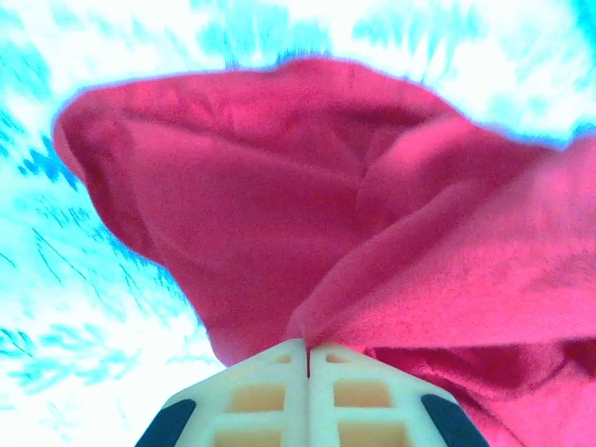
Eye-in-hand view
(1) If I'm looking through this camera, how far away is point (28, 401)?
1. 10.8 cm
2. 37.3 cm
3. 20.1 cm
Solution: 3
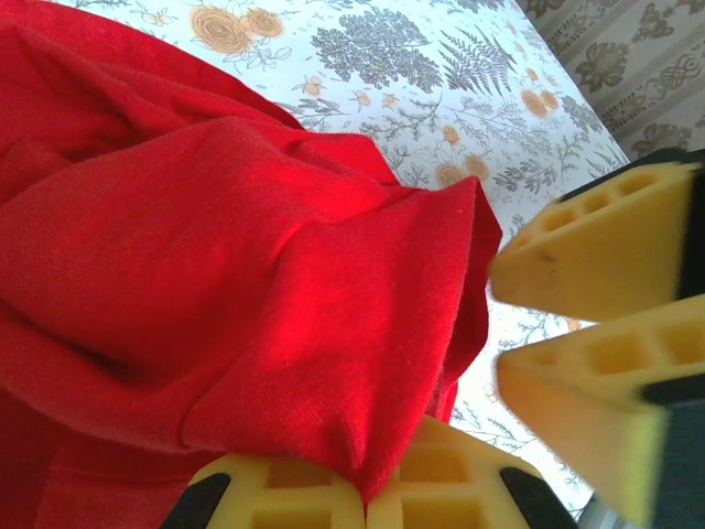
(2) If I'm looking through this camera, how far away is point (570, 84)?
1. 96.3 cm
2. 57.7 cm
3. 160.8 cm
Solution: 2
